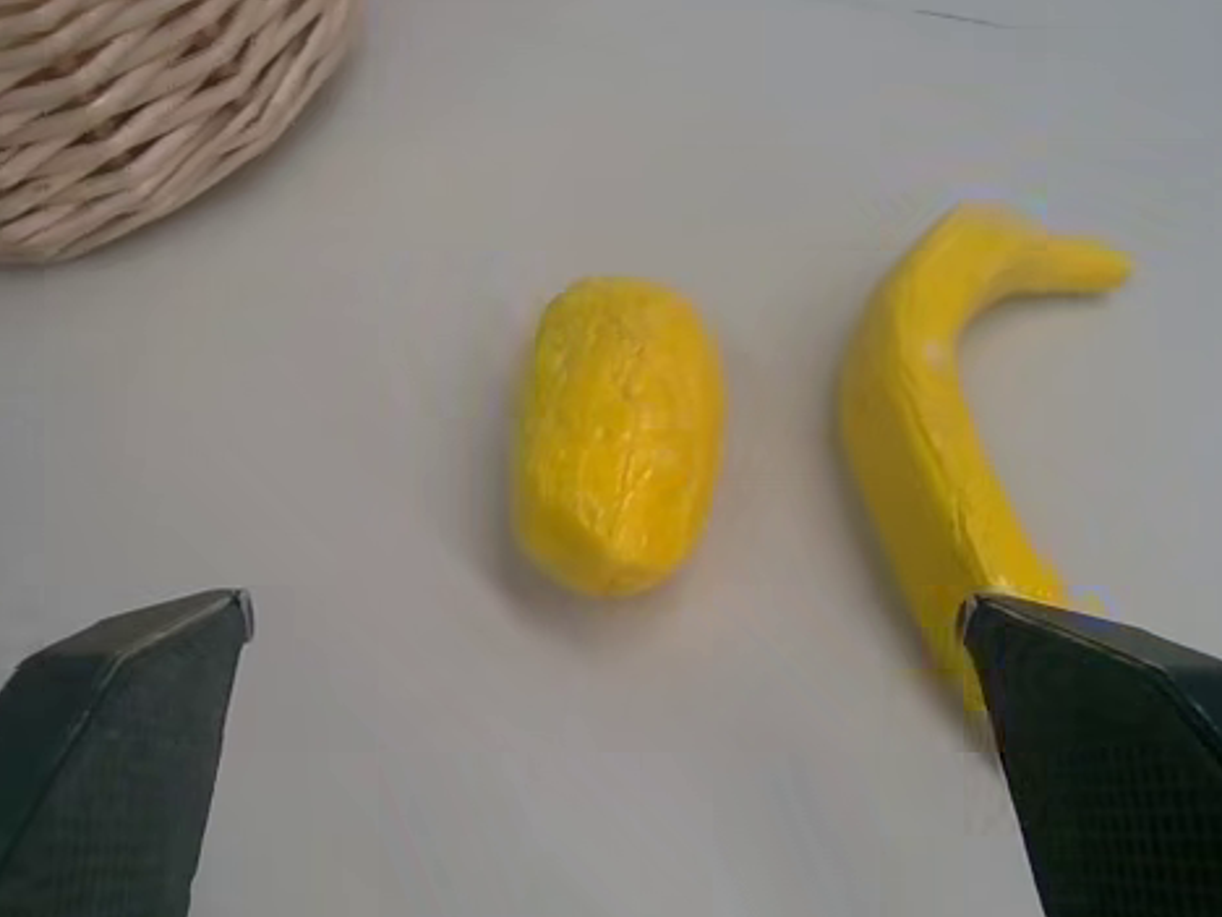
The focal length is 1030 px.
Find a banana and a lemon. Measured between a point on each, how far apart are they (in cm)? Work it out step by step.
Banana: at (954, 542), depth ≈ 20.6 cm
Lemon: at (625, 385), depth ≈ 21.3 cm
Offset across the image ≈ 7.3 cm
Depth offset = 21.3 - 20.6 = 0.7 cm
Total distance = sqrt(offset across the image^2 + depth offset^2) = sqrt(7.3^2 + 0.7^2) = 7.3 cm
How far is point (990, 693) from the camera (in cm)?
9.8
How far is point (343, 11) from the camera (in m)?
0.278
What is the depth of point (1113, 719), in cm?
7.6
